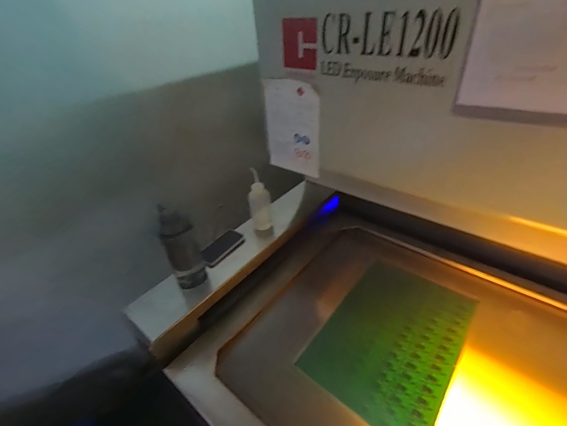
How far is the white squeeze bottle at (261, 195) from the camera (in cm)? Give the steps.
Edges: (254, 168), (261, 232)
Actual span across the view ≈ 21.8 cm
Span in the image = sqrt((261 - 254)^2 + (232 - 168)^2) = 64 px
Focal length ≈ 290 px
Depth = focal length * actual span / span in the image = 290 * 21.8 / 64 = 98.8 cm
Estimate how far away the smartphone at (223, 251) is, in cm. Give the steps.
Edges: (205, 262), (241, 233)
Actual span across the view ≈ 14.8 cm
Span in the image = sqrt((241 - 205)^2 + (262 - 233)^2) = 46 px
Depth = focal length * actual span / span in the image = 290 * 14.8 / 46 = 93.3 cm
